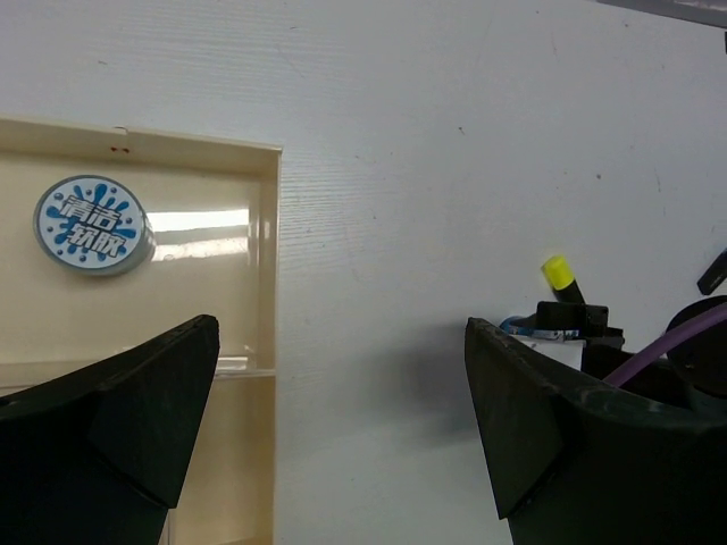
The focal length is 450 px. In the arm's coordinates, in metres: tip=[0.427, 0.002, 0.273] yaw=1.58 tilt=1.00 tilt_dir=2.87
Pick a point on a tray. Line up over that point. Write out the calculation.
Tray: pixel (206, 192)
Spot straight below the gripper: (236, 310)
Gap right in the image ≈ -0.026 m
Gap up in the image ≈ 0.099 m
Image right, in the arm's axes = (cos(yaw), sin(yaw)) = (cos(1.58), sin(1.58)) = (-0.009, 1.000)
Image up, in the arm's axes = (-sin(yaw), cos(yaw)) = (-1.000, -0.009)
Move = gap right · image right + gap up · image up = -0.026 · (-0.009, 1.000) + 0.099 · (-1.000, -0.009) = (-0.099, -0.027) m
Goal = tip + move = (0.427, 0.002) + (-0.099, -0.027) = (0.328, -0.025) m
Distance to move = √((-0.099)² + (-0.027)²) = 0.103 m
Lined up before the move (within 0.02 m)? 0.103 ≥ 0.02, so no
